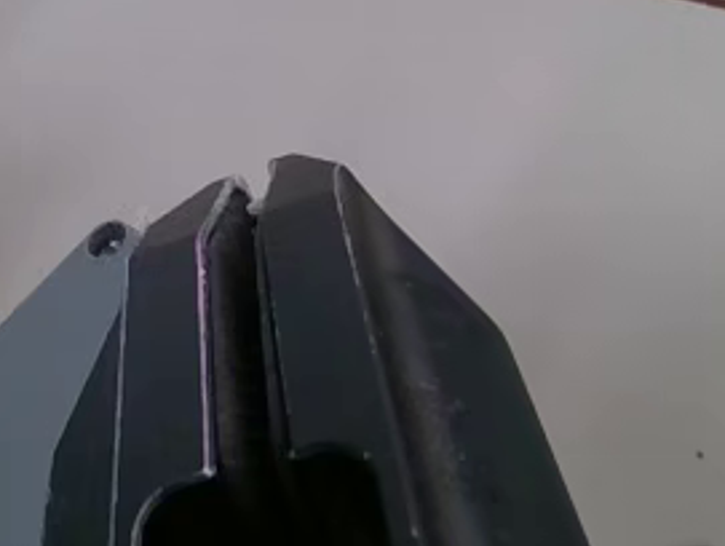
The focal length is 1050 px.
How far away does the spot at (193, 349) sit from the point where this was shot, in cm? about 7.1 centimetres
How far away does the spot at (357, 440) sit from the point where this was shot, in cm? about 6.3 centimetres
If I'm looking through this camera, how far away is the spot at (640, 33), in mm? about 267 millimetres
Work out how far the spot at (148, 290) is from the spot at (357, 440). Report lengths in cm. about 2.3 centimetres
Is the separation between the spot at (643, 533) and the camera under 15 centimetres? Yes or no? no
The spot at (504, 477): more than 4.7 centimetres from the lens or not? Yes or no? yes
